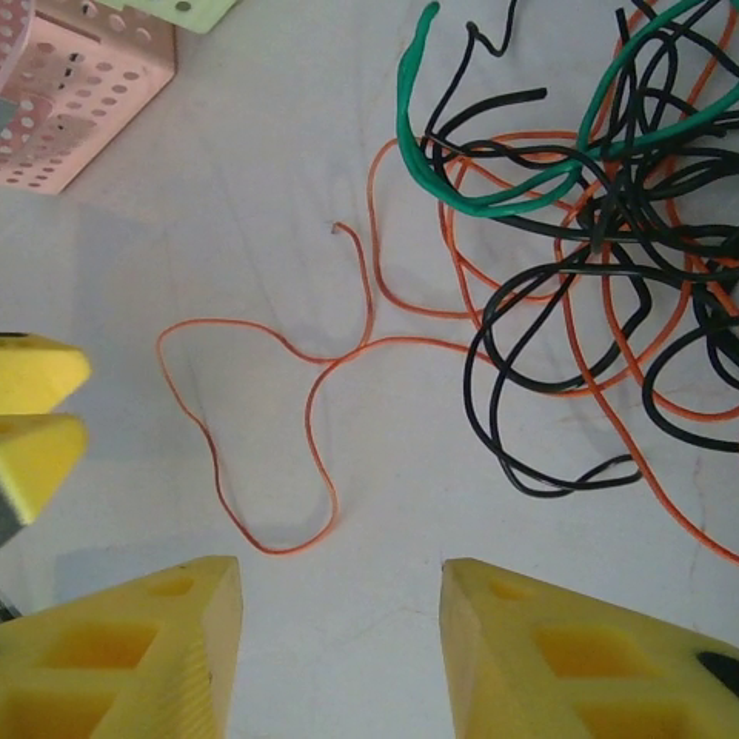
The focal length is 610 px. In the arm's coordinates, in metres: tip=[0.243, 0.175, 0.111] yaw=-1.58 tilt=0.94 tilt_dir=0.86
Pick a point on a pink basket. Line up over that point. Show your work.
Pink basket: pixel (43, 80)
Where the gripper would land: (606, 516)
Error right in the picture: about -0.269 m
Error up in the picture: about 0.211 m
Picture right, in the arm's axes = (cos(yaw), sin(yaw)) = (cos(-1.58), sin(-1.58)) = (-0.009, -1.000)
Picture up, in the arm's axes = (-sin(yaw), cos(yaw)) = (1.000, -0.009)
Move = error right * picture right + error up * picture up = -0.269 * (-0.009, -1.000) + 0.211 * (1.000, -0.009) = (0.213, 0.267) m
New position = tip + move = (0.243, 0.175) + (0.213, 0.267) = (0.456, 0.442) m
Distance to move = sqrt(0.213^2 + 0.267^2) = 0.342 m
Lined up to begin with (within 0.02 m)? 0.342 >= 0.02, so no
